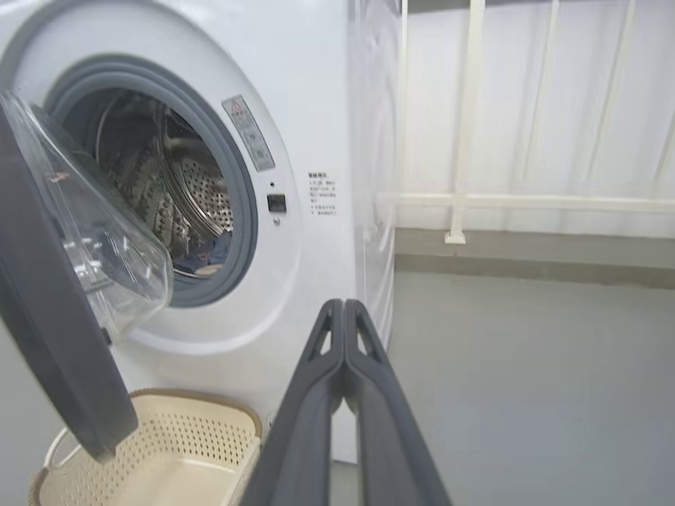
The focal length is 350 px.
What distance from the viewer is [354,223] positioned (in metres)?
0.386

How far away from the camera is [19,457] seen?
0.601 metres

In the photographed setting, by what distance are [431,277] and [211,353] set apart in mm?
852

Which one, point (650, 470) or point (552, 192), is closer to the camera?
point (650, 470)

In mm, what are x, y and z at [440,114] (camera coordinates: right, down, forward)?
(323, -432, 1068)

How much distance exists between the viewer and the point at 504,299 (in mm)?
1045

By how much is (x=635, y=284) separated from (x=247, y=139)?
1259 millimetres

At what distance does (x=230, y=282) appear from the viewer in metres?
0.477

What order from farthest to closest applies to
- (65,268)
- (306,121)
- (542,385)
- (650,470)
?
(542,385)
(650,470)
(306,121)
(65,268)

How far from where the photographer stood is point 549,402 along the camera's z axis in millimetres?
670

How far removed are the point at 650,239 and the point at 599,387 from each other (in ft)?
2.584

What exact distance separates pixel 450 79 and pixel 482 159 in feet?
0.902

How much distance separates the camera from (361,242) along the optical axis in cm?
42.6

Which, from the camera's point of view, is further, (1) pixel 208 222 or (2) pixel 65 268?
(1) pixel 208 222

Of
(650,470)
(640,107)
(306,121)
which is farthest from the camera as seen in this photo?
(640,107)

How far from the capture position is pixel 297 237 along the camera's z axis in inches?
16.60

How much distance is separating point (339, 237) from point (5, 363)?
3.464 ft

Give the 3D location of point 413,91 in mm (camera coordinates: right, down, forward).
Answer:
(237, -502, 1061)

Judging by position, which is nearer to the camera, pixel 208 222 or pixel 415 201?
pixel 208 222

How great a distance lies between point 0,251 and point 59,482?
0.484m

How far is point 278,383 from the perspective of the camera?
1.659 ft

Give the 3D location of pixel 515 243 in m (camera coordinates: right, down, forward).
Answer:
(0.630, -0.033, 1.209)

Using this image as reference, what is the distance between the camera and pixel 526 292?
1.071 meters
